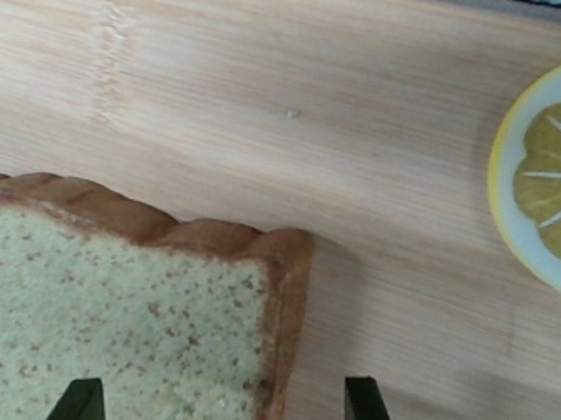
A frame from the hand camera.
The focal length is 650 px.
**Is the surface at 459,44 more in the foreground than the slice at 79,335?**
yes

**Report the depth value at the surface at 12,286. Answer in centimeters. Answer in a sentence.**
The camera sees the surface at 12,286 at a depth of 20.1cm.

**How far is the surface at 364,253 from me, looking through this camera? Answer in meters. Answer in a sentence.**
The depth of the surface at 364,253 is 0.173m.

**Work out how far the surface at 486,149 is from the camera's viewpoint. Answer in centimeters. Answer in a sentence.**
The surface at 486,149 is at a depth of 15.4cm.

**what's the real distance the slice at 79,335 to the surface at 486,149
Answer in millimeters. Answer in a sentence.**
A string stretched from the slice at 79,335 to the surface at 486,149 would measure 129mm.

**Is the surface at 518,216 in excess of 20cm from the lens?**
no

